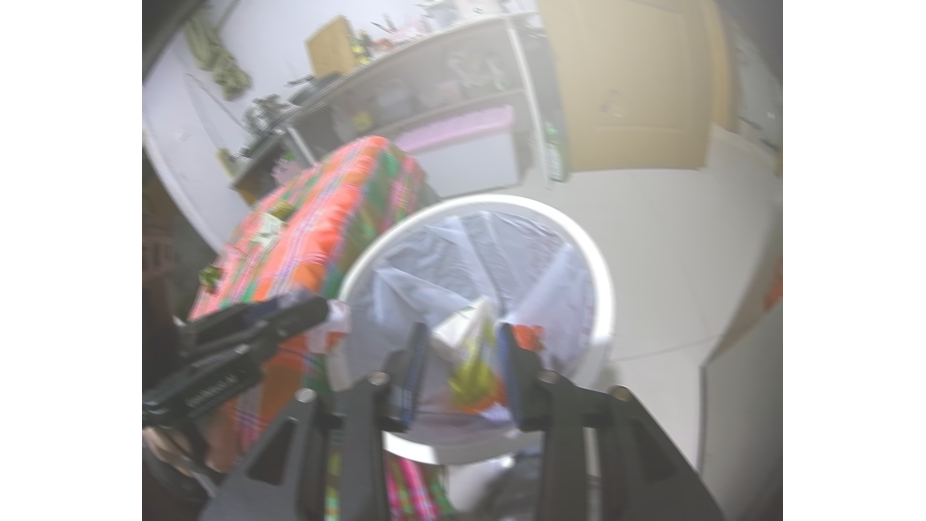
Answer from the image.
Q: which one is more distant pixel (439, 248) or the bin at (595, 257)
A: It would be pixel (439, 248).
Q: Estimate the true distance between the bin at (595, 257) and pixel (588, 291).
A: Close to 0.026 m.
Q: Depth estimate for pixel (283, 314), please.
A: The depth is 0.115 m.
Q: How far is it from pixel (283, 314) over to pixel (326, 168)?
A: Roughly 0.412 m.
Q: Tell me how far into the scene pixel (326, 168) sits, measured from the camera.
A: Looks like 0.414 m.
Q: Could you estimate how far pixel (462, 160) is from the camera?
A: Its depth is about 0.949 m.
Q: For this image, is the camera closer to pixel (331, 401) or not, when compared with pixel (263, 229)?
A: yes
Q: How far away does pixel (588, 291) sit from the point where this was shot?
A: Close to 0.166 m.
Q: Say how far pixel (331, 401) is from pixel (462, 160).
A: Around 1.012 m.
